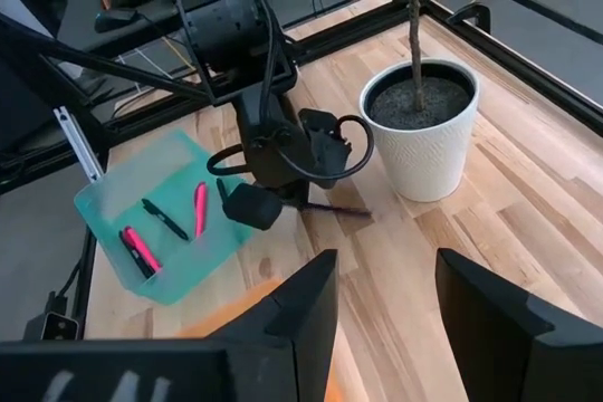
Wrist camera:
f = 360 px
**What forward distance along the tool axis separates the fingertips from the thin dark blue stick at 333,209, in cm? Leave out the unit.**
37.3

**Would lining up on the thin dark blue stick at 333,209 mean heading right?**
No.

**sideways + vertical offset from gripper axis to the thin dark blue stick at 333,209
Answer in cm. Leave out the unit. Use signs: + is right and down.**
(-4.4, 13.1)

